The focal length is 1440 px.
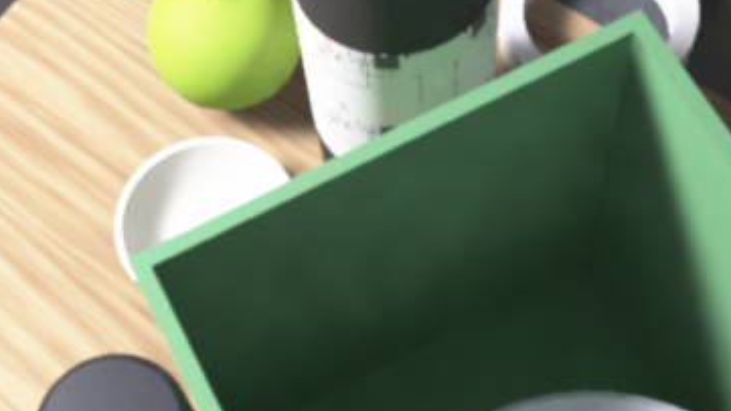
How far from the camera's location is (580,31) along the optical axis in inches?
30.39

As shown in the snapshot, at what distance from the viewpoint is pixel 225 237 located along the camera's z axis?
1.634 feet

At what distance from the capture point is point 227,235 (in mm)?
497

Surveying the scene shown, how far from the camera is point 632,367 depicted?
0.691m
